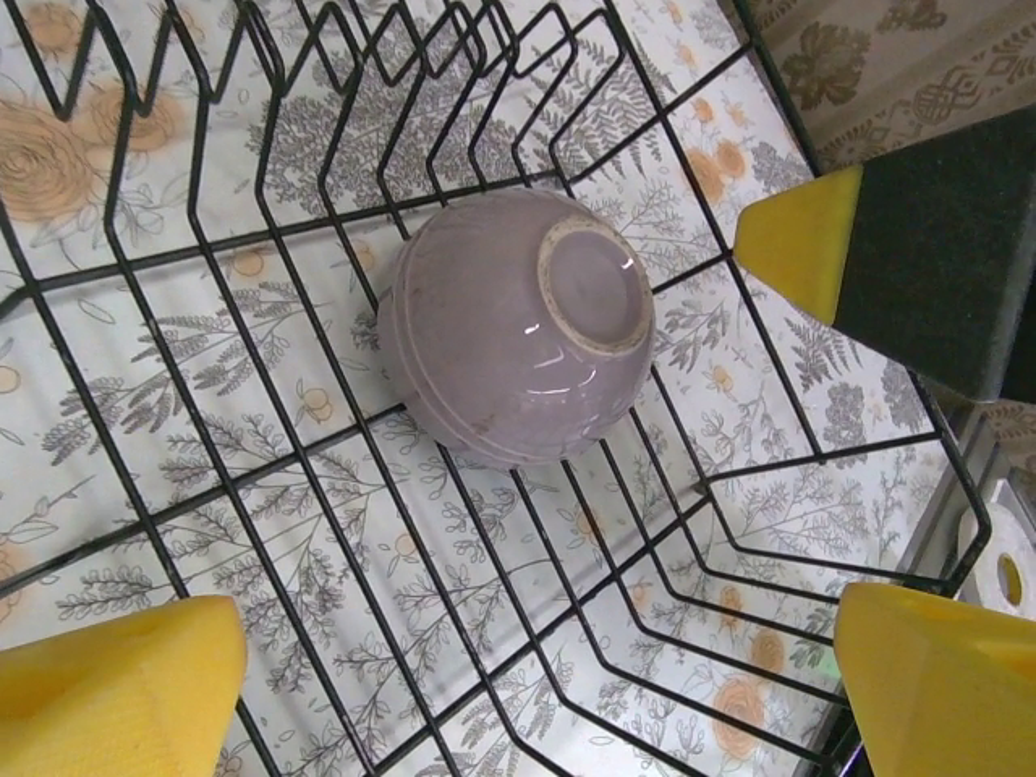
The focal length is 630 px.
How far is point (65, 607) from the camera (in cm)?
19.6
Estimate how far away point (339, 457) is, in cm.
25.3
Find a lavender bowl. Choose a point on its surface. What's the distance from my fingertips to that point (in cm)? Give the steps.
Where the fingertips would meet: at (535, 620), depth ~ 9.4 cm
Lavender bowl: at (515, 314), depth ~ 20.8 cm
Ahead = object depth - fingertip depth = 20.8 - 9.4 = 11.4 cm
Right of the fingertips ~ -0.4 cm
Down from the fingertips ~ -5.9 cm
Total distance = sqrt(ahead**2 + right**2 + down**2) = sqrt(11.4**2 + (-0.4)**2 + (-5.9)**2) = 12.8 cm
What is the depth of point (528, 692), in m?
0.272
